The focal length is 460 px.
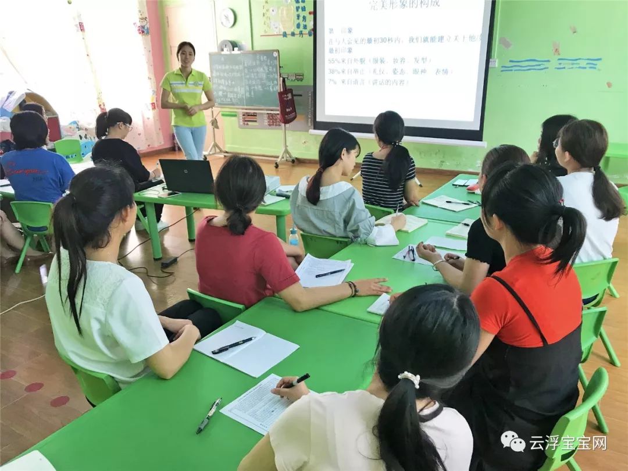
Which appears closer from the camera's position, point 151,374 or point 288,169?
point 151,374

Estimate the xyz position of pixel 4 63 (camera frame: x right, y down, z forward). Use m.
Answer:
(-3.89, -2.16, 5.82)

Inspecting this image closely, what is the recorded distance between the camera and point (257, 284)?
5.67ft

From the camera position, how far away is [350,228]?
2283 mm

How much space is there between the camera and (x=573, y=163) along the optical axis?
2.16 m

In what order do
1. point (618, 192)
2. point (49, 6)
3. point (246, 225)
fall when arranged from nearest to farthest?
1. point (246, 225)
2. point (618, 192)
3. point (49, 6)

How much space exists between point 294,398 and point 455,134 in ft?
15.1

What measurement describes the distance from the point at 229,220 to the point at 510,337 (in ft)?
3.25

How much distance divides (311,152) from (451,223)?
4.84 m

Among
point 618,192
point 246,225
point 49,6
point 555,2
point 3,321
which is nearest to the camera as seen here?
point 246,225

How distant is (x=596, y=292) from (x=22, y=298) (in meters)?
3.53

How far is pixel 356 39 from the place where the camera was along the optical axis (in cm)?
552

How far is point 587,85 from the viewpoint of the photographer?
5.04m

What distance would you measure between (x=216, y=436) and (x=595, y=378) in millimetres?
985

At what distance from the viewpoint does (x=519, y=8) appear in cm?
512

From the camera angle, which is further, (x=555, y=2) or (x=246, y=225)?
(x=555, y=2)

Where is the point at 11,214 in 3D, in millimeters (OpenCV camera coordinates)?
(-2772, -195, 4242)

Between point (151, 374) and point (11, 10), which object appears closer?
point (151, 374)

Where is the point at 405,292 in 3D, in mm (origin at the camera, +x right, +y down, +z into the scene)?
(166, 105, 844)

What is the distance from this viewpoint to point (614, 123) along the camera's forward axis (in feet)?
16.5

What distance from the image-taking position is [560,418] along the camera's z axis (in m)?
1.15

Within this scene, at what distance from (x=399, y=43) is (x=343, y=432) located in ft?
17.6

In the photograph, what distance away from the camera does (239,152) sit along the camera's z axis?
25.9 feet
